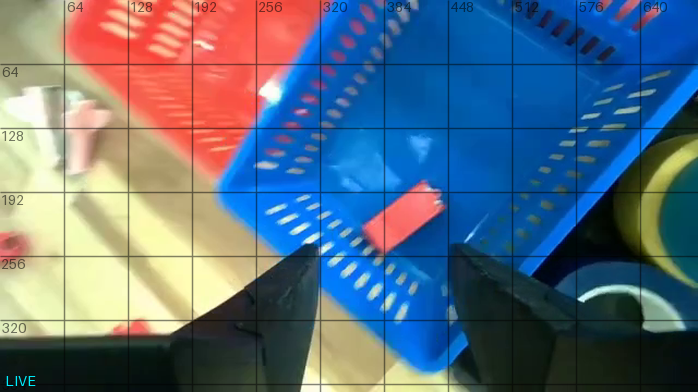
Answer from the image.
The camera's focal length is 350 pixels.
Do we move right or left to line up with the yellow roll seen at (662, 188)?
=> right
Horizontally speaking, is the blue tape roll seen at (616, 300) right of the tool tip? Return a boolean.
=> True
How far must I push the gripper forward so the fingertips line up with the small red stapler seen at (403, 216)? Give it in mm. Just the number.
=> 49
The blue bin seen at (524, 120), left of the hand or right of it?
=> right
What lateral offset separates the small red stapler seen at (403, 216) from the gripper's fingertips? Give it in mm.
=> 10 to the right
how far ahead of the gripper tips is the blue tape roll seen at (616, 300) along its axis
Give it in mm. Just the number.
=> 24
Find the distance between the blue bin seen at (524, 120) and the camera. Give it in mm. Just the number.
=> 161
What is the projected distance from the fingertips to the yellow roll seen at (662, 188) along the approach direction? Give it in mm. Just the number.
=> 27
